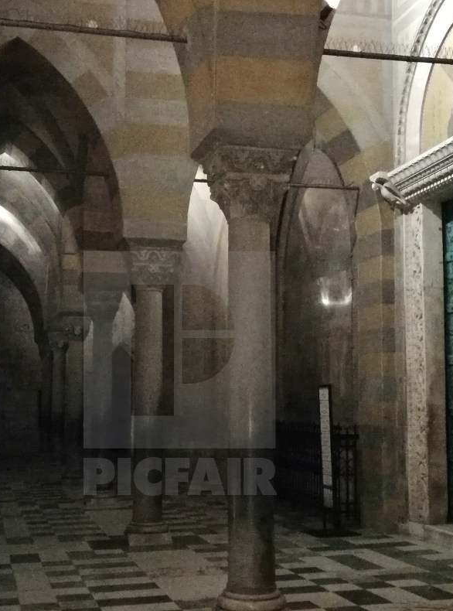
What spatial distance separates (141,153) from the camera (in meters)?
9.86

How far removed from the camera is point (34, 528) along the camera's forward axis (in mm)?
9848

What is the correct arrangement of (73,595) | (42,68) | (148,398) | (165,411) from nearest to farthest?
(73,595) → (148,398) → (42,68) → (165,411)

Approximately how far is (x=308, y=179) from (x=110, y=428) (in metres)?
6.97

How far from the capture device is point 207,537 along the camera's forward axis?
9.28 metres

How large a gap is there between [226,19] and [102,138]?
4.57 m

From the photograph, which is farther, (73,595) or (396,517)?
(396,517)

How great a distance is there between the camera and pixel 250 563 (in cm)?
554

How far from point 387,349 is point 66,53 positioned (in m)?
4.89

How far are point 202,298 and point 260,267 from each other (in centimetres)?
1092

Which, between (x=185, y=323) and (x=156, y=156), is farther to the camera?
(x=185, y=323)

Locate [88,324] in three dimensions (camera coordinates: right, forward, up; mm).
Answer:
(-2309, 14615, -319)

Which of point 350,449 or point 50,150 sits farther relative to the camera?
point 50,150

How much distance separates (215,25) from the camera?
5.64 metres

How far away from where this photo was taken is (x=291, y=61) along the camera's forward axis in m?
5.72

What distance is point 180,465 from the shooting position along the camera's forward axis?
15740 millimetres

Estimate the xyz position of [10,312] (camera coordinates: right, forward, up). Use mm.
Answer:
(-6695, 26972, -231)

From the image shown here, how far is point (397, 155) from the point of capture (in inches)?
393

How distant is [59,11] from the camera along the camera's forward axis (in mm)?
9907

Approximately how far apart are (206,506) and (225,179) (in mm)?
7445

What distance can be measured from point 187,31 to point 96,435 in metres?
9.98

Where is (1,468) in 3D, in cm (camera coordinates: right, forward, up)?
(-489, 1883, -354)

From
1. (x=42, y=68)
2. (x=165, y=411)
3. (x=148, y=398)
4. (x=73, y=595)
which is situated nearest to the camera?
(x=73, y=595)
